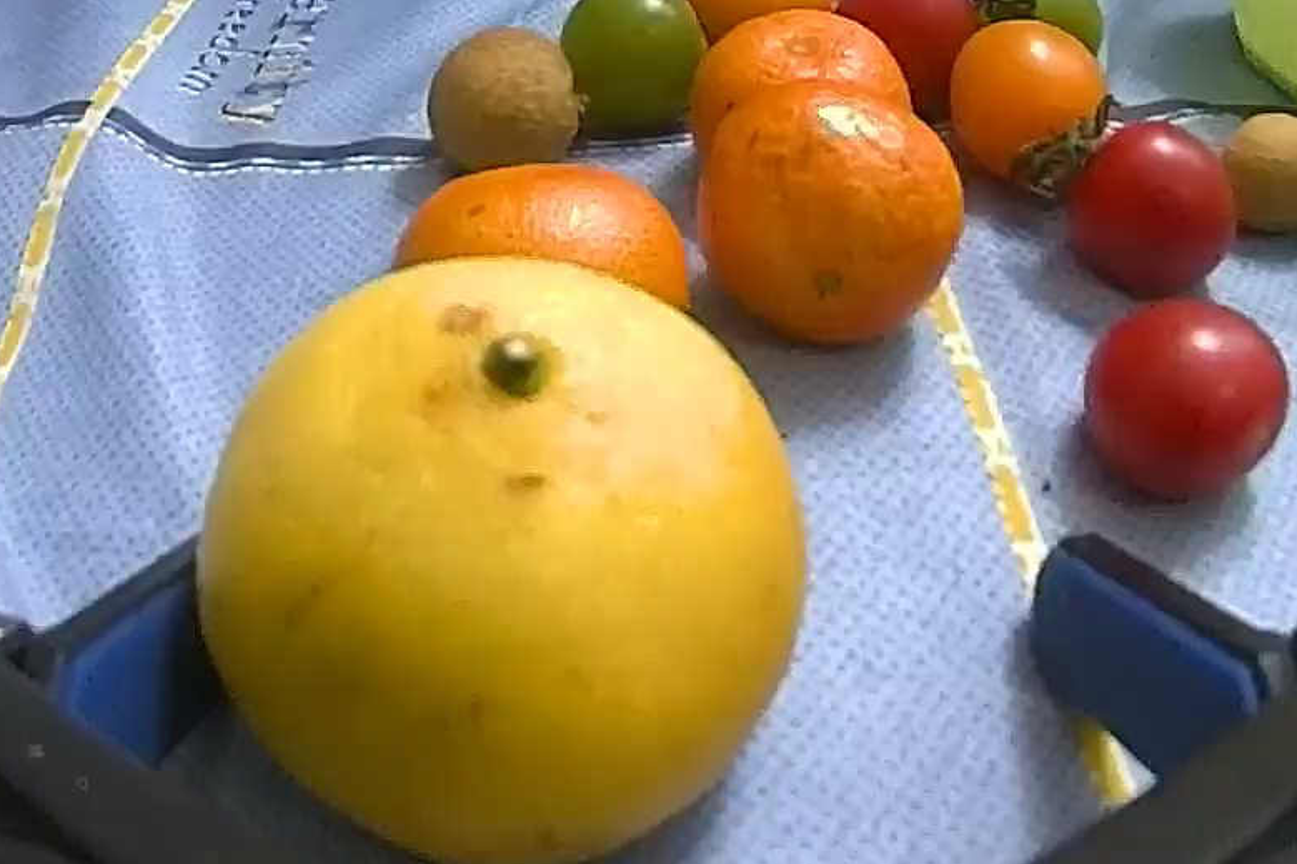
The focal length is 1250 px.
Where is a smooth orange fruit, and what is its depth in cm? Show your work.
Location: (829, 205)
Opposite edges: (704, 174), (952, 257)
Apparent size = sqrt((952 - 704)^2 + (257 - 174)^2) = 262 px
Real size: about 3.7 cm
Depth = focal length * real size / apparent size = 1250 * 3.7 / 262 = 17.7 cm
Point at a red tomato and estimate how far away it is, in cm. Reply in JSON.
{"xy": [1181, 378], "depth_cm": 15.0}
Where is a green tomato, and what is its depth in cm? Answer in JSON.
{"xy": [635, 39], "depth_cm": 22.3}
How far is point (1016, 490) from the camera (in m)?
0.162
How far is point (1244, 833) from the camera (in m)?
0.064
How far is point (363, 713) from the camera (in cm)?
9.8
